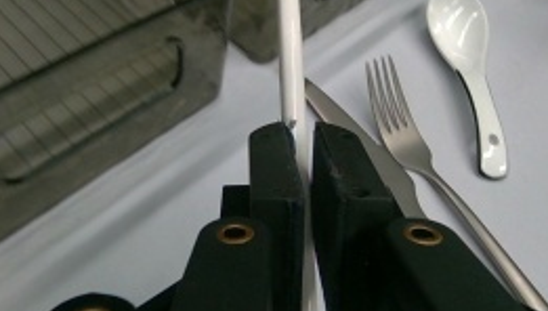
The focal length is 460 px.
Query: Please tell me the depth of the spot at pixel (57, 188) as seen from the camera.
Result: 19.0 centimeters.
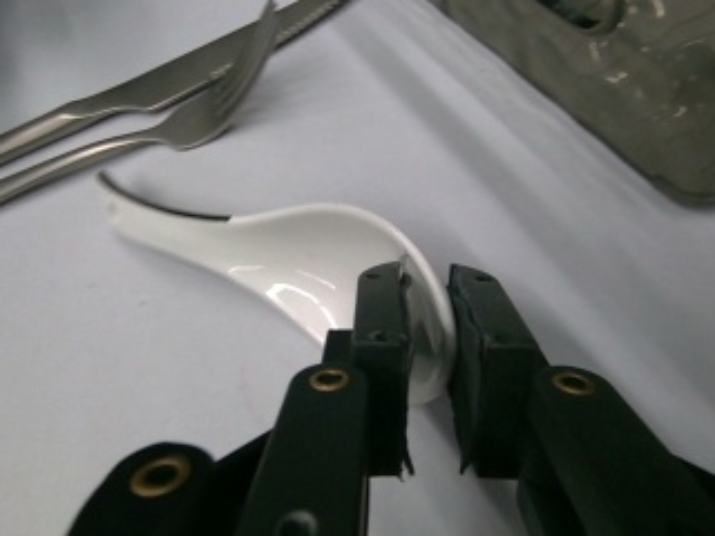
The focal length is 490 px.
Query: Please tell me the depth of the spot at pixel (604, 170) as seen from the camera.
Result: 12.0 centimeters.
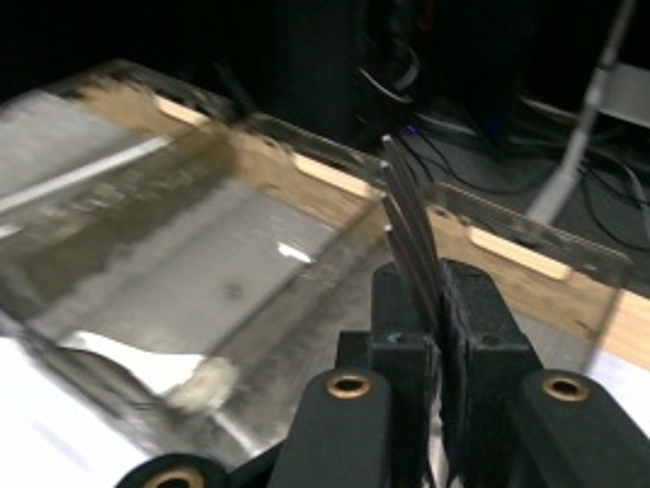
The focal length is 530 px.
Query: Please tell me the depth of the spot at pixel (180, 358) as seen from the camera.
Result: 37.2 centimeters.
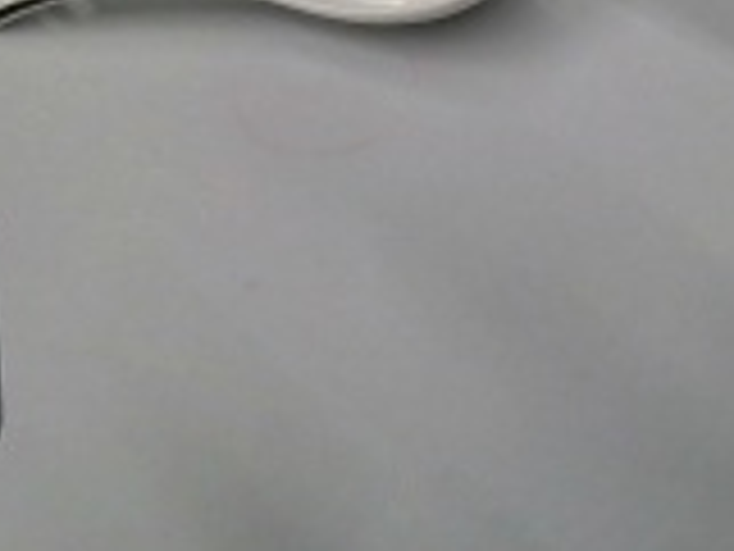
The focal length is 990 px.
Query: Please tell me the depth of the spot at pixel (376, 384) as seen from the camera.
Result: 16.6 centimeters.
